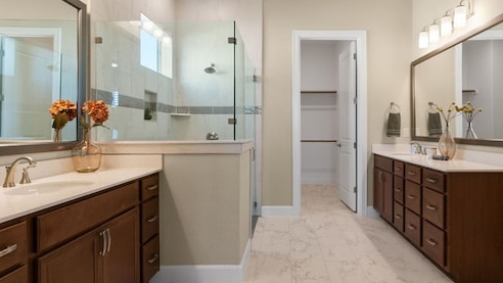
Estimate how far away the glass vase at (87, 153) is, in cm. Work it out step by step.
Edge pixels: (87, 128), (87, 172)
Real span ≈ 29.5 cm
Apparent span = 172 - 128 = 44 px
Focal length ≈ 310 px
Depth = focal length * real span / apparent span = 310 * 29.5 / 44 = 207.8 cm
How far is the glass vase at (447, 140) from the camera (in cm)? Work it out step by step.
Edge pixels: (446, 124), (446, 159)
Real span ≈ 33.1 cm
Apparent span = 159 - 124 = 35 px
Depth = focal length * real span / apparent span = 310 * 33.1 / 35 = 293.2 cm
